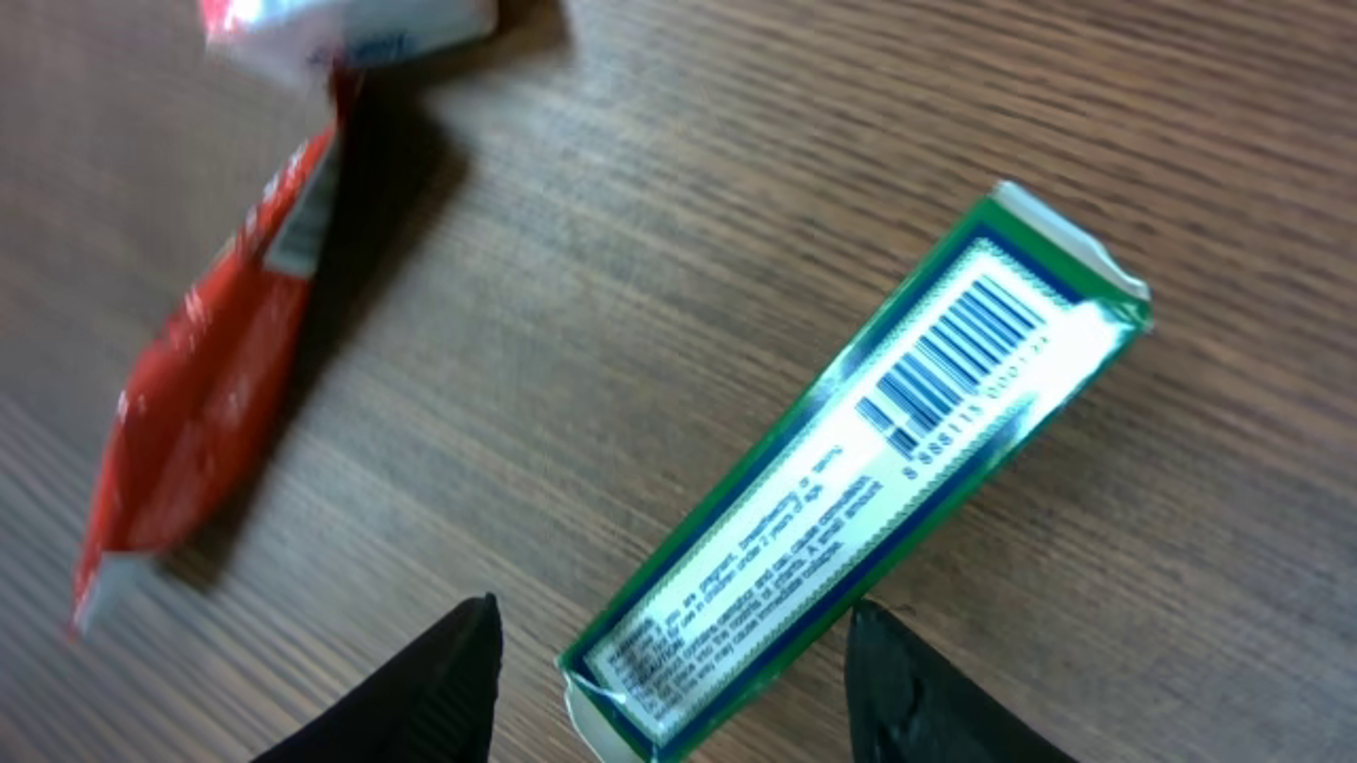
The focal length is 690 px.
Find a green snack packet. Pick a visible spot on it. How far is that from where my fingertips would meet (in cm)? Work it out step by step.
Where the fingertips would meet: pixel (670, 632), depth ≈ 9.5 cm
Green snack packet: pixel (1014, 314), depth ≈ 8.2 cm
Forward = object depth - fingertip depth = 8.2 - 9.5 = -1.3 cm
Right of the fingertips ≈ 4.1 cm
Down from the fingertips ≈ -4.3 cm
Distance = √(forward² + right² + down²) = √((-1.3)² + 4.1² + (-4.3)²) = 6.1 cm
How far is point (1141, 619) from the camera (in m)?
0.110
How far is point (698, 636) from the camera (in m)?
0.099
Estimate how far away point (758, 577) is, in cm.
9.5
